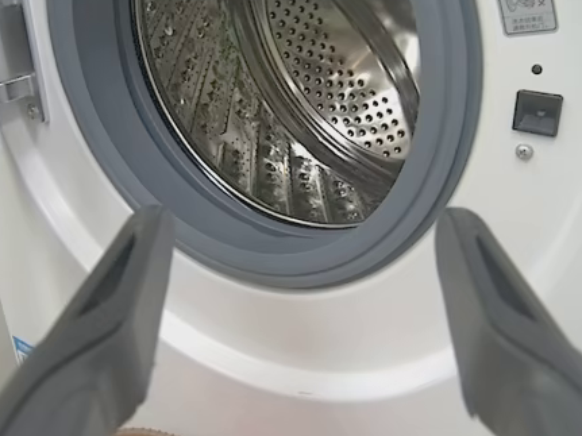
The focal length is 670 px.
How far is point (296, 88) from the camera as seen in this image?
2.889 ft

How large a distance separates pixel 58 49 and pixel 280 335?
0.293 m

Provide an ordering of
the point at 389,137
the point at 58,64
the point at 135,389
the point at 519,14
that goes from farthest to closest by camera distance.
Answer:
the point at 389,137, the point at 58,64, the point at 519,14, the point at 135,389

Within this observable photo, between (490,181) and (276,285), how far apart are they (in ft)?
0.632

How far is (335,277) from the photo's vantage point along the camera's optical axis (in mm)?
469

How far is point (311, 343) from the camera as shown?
513mm

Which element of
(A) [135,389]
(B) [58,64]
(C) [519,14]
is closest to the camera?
(A) [135,389]

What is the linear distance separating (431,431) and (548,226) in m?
0.170

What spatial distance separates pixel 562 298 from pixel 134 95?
0.400 meters

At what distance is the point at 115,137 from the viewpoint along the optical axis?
0.555 m

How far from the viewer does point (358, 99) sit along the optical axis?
838 mm

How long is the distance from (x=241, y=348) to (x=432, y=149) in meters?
0.258

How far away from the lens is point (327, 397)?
498 mm

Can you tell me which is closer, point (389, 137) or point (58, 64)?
point (58, 64)

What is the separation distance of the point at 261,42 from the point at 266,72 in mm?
42

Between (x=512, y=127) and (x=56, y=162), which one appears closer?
(x=512, y=127)

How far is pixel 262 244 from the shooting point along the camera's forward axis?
1.699ft

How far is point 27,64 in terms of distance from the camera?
0.555 meters

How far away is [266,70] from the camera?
0.881m

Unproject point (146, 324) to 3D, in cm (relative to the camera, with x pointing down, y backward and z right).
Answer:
(1.5, -9.3, -2.0)

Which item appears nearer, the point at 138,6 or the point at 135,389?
the point at 135,389

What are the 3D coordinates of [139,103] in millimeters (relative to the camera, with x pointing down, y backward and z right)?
(-105, -597, -138)

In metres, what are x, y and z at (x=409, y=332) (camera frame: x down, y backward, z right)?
(0.078, -0.457, 0.080)
